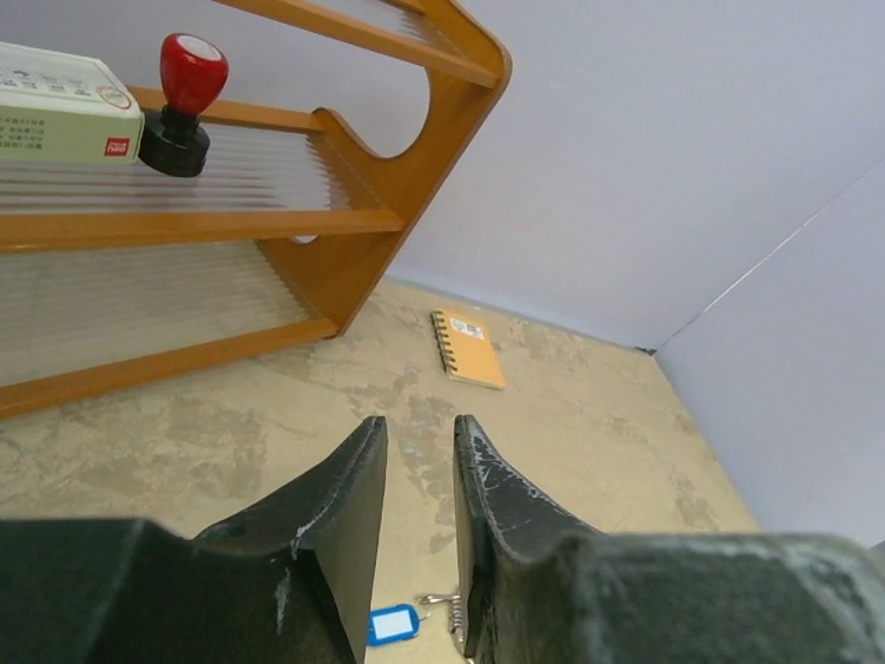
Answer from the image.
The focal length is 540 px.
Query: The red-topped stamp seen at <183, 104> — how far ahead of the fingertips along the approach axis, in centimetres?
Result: 23.4 centimetres
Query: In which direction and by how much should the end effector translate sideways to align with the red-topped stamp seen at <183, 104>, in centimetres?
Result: 14.8 centimetres left
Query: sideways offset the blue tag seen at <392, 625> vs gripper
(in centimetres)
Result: 3.3 centimetres left
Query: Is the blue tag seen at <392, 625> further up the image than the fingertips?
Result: no
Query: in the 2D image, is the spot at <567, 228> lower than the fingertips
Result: no
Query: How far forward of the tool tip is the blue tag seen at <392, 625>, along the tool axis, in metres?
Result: 0.023 metres
